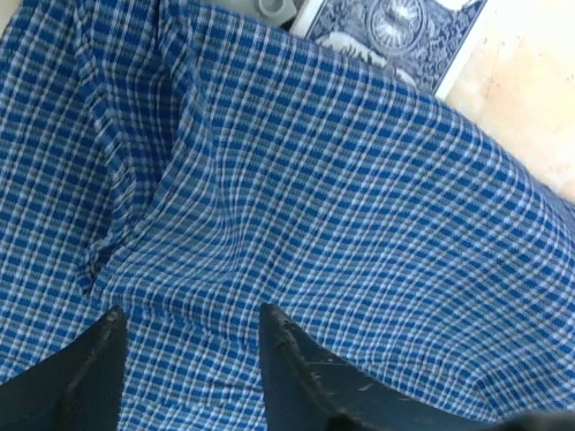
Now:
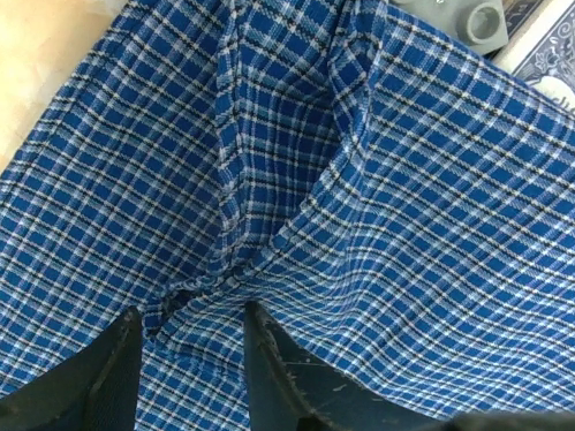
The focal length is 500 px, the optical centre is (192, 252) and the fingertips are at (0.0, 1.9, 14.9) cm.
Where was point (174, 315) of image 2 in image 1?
[101, 271]
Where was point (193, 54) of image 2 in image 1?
[63, 59]
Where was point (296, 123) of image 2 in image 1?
[152, 98]
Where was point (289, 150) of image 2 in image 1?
[152, 119]
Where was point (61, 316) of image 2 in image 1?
[6, 286]
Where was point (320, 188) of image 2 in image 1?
[181, 137]
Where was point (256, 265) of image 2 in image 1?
[153, 208]
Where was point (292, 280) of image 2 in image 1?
[188, 221]
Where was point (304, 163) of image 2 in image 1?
[167, 127]
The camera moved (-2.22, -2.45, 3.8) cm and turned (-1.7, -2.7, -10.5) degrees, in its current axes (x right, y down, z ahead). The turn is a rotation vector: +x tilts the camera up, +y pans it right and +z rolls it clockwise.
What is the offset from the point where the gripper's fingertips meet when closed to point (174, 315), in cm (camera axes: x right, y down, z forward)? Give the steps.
In image 1: (101, 271)
Lens distortion: small
With the camera's turn undone = (101, 271) rotated by (1.7, 2.7, 10.5) degrees = (124, 242)
Disparity in y = 242 - 315 = -73 px
Pixels from centre = 242 - 252 = -10 px
Depth = (focal length · move down - pixels from centre · move ahead) / disparity = (500 · (-2.45) - (-10) · 3.8) / (-73) = (-1225 - (-38)) / (-73) = -1187 / (-73) = 16.3 cm
Right of the camera = (x - centre x) · depth / focal length = (174 - 192) · 16.3 / 500 = -0.6 cm
Down from the camera = (y - centre y) · depth / focal length = (315 - 252) · 16.3 / 500 = 2.1 cm
Offset = (right, down, depth) - fingertips = (-0.6, 2.1, 16.3) - (0.0, 1.9, 14.9) = (-0.6, 0.2, 1.4) cm
If I closed now, would that point be between the fingertips? maybe
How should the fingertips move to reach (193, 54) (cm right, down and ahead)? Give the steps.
In image 1: (63, 59)
Lens distortion: small
With the camera's turn undone = (63, 59) rotated by (1.7, 2.7, 10.5) degrees = (125, 25)
Disparity in x = 125 - 193 = -68 px
Pixels from centre = 125 - 192 = -67 px
Depth = (focal length · move right - pixels from centre · move ahead) / disparity = (500 · (-2.22) - (-67) · 3.8) / (-68) = (-1110 - (-254.6)) / (-68) = -855.4 / (-68) = 12.6 cm
Right of the camera = (x - centre x) · depth / focal length = (193 - 192) · 12.6 / 500 = 0.0 cm
Down from the camera = (y - centre y) · depth / focal length = (54 - 252) · 12.6 / 500 = -5.0 cm
Offset = (right, down, depth) - fingertips = (0.0, -5.0, 12.6) - (0.0, 1.9, 14.9) = (0.0, -6.9, -2.3) cm
If I closed now, would that point be between the fingertips? no
